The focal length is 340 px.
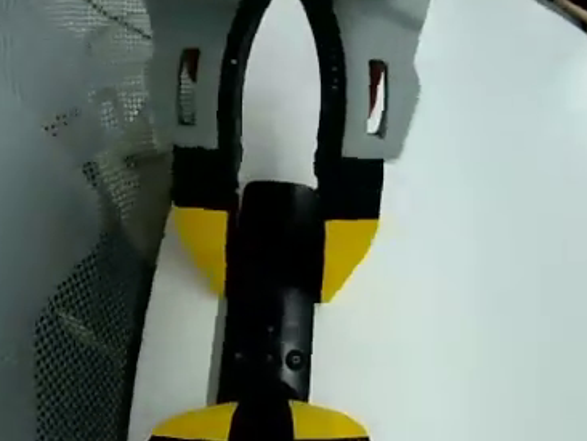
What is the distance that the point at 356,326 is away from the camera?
0.522ft

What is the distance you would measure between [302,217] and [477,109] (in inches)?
7.72

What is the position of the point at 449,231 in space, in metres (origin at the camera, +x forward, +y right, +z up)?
(0.190, 0.095, -0.006)

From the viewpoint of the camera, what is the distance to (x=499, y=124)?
0.24m

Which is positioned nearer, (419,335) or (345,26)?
(345,26)

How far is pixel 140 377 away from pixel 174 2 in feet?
0.52

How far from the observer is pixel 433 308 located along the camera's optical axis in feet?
0.55

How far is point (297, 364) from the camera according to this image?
0.14m

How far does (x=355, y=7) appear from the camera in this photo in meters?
0.09

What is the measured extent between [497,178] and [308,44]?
185 millimetres

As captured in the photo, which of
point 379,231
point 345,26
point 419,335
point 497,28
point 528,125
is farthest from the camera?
point 497,28

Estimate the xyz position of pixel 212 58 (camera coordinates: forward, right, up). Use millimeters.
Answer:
(103, -26, 55)

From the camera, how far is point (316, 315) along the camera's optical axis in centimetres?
16.0

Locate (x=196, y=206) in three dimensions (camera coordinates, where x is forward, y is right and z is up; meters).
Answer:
(0.129, -0.038, 0.006)

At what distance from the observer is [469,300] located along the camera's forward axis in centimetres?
17.0

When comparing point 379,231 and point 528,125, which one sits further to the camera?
point 528,125

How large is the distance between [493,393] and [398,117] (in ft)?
0.50

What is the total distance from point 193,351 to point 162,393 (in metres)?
0.03

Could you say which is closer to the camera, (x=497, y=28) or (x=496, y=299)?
(x=496, y=299)

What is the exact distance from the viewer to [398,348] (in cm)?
15.5

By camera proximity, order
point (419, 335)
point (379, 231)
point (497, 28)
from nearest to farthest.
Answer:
point (419, 335) < point (379, 231) < point (497, 28)

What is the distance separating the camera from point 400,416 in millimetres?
139

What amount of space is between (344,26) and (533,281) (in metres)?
0.19
